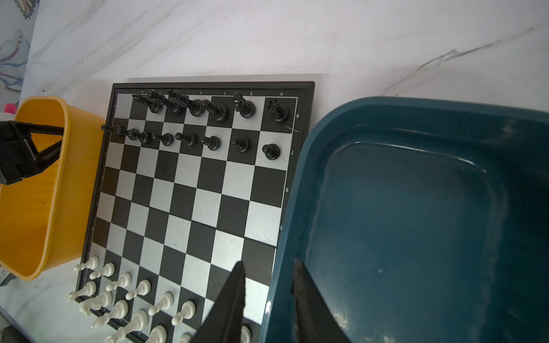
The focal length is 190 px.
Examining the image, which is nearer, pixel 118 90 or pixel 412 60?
pixel 412 60

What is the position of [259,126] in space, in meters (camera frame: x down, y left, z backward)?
(-0.037, 0.008, -0.209)

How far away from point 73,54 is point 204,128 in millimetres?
402

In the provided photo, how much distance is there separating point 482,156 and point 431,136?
1.51 inches

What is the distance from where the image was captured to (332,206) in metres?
0.190

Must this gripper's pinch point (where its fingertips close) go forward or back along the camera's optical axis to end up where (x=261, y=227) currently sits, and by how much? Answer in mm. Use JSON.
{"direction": "forward", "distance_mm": 103}

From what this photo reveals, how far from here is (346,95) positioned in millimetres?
200

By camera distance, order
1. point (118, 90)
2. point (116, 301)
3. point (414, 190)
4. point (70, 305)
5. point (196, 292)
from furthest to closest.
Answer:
point (70, 305) → point (118, 90) → point (116, 301) → point (196, 292) → point (414, 190)

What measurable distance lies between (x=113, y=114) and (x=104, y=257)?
0.201 metres

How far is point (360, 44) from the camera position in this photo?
199 mm

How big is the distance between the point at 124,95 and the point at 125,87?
1.2 cm

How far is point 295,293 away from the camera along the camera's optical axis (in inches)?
3.28

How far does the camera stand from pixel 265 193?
20.0 centimetres

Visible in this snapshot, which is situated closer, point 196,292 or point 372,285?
point 372,285

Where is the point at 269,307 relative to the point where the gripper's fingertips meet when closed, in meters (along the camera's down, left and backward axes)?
(0.049, -0.003, -0.046)

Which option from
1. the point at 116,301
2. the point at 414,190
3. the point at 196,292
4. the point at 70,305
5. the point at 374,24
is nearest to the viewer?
the point at 414,190

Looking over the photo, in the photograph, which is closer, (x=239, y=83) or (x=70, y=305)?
(x=239, y=83)

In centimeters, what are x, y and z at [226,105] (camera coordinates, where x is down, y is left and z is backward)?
(-6.3, 4.8, -22.7)

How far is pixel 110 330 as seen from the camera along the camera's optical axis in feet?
0.941

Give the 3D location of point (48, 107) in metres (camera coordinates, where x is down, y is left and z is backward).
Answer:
(-0.085, 0.365, -0.319)

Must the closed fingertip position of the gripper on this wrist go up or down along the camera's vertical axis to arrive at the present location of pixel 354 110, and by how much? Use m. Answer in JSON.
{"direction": "up", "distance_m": 0.085}

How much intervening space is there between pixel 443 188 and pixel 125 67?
46.2 centimetres

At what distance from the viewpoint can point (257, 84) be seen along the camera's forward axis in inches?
8.42

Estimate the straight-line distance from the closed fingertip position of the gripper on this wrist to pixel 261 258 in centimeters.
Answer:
10.8

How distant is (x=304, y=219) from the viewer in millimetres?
180

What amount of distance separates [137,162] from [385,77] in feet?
1.047

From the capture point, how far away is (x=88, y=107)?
0.358m
